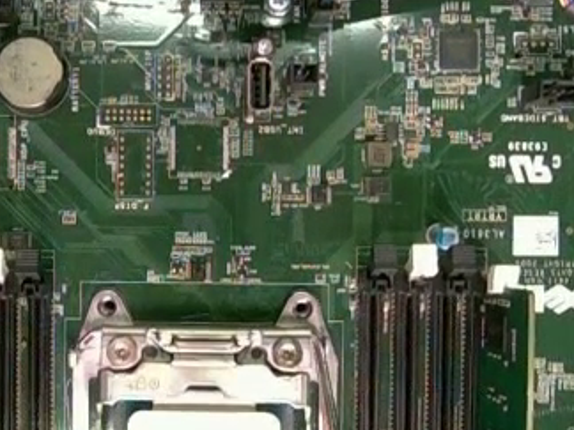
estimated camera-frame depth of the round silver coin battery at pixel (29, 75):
19.0 centimetres
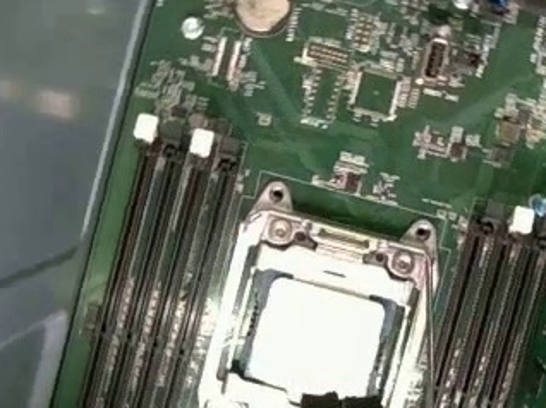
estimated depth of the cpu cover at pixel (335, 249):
24.9 centimetres
